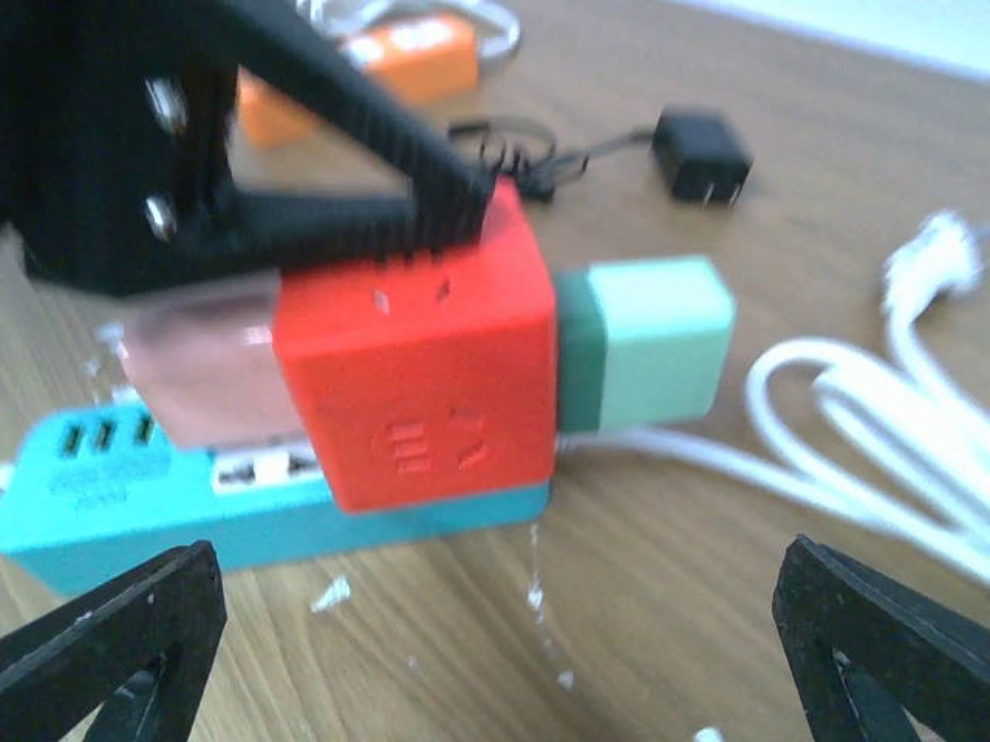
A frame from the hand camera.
Tap the green plug on its side farthest from the red adapter. Does it scoot right or left as the camera sees it?

left

In a Ken Burns effect going from the green plug to the red adapter, does the view drift right or left?

left

